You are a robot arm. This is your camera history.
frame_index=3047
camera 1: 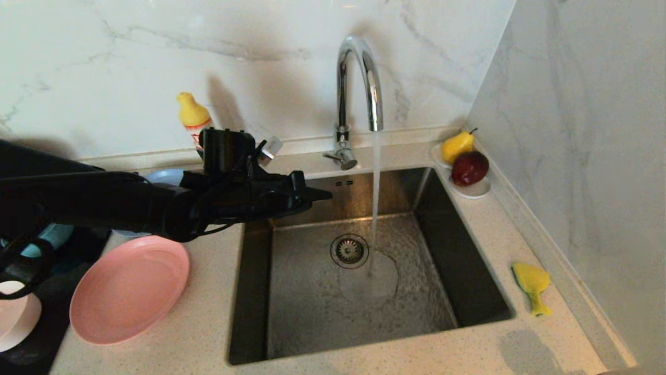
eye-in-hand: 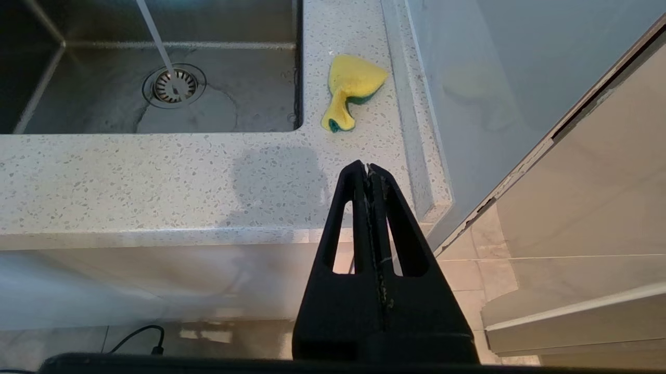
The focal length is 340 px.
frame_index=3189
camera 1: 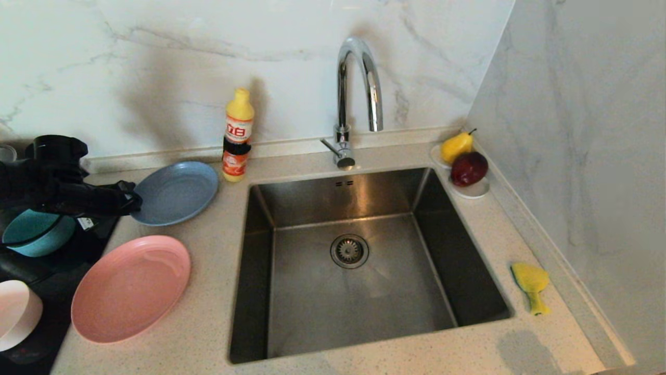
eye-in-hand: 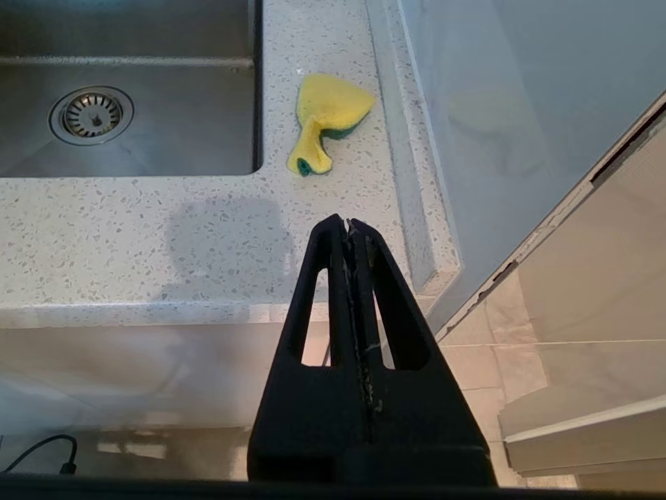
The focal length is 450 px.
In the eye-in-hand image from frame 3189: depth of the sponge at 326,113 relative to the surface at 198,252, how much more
roughly 43 millimeters
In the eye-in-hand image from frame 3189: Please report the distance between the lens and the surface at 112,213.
roughly 292 millimeters
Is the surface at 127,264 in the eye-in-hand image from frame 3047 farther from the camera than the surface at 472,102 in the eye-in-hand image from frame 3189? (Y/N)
Y
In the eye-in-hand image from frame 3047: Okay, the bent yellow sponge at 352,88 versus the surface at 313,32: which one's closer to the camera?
the bent yellow sponge at 352,88
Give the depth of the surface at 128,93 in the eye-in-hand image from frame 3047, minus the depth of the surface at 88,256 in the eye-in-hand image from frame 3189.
332 millimeters
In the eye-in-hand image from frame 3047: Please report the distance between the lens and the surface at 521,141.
roughly 177 millimeters
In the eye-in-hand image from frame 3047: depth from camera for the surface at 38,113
roughly 572 millimeters
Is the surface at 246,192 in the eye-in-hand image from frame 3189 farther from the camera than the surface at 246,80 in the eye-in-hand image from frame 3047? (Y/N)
N
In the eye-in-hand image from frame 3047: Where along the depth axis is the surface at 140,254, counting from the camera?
roughly 320 millimeters
